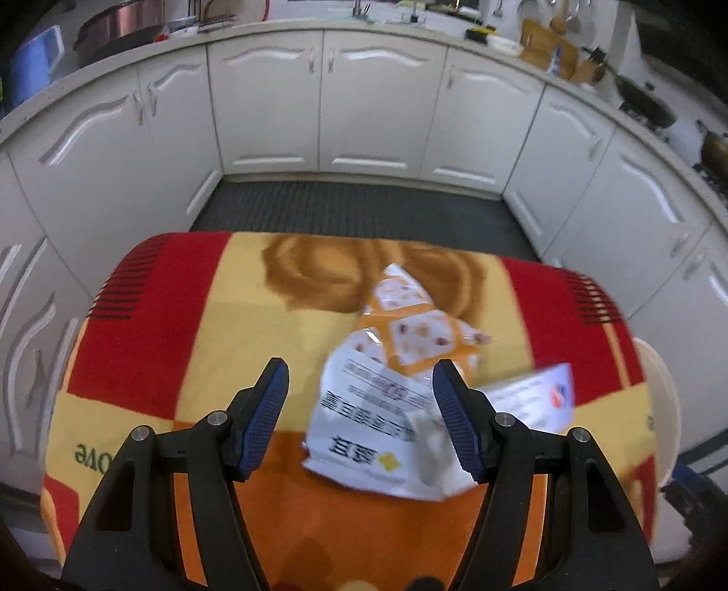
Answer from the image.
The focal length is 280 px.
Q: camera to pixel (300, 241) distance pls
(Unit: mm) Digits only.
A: 242
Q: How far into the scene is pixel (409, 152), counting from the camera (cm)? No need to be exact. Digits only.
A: 109
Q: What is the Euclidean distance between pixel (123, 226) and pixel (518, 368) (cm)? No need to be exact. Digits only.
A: 81
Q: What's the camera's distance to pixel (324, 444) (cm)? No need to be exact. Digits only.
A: 12
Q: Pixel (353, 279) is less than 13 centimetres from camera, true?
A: No
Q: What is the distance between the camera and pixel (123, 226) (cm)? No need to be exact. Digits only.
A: 50
